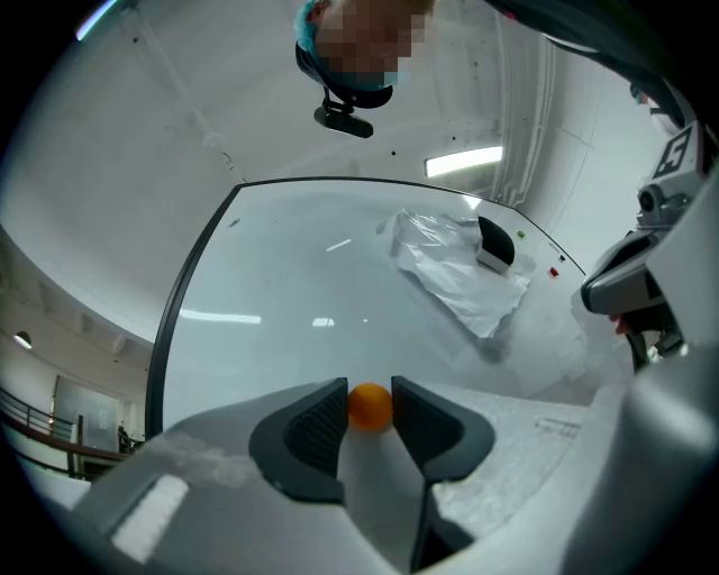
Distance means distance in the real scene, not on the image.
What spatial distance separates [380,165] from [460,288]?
2564 mm

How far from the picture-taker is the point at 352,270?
0.586ft

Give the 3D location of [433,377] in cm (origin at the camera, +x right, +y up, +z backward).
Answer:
(5.4, -6.8, -11.7)

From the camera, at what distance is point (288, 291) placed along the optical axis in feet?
0.49

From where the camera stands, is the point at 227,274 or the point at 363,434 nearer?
the point at 363,434

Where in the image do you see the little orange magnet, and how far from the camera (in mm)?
[371, 407], 97 mm

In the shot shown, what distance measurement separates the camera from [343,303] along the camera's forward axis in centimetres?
15.0

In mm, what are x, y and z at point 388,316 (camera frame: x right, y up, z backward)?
(22, -23, -148)

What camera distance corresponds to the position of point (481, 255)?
0.22 m

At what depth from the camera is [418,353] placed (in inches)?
5.08

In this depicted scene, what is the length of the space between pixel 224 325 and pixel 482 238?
0.34 m

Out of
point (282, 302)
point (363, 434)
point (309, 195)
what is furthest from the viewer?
point (309, 195)

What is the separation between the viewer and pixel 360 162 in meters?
1.95

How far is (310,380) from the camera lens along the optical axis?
10.6cm

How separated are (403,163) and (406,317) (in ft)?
9.01

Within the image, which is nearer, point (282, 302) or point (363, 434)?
point (363, 434)

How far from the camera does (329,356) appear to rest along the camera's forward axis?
0.12m

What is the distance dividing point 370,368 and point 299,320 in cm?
6.8
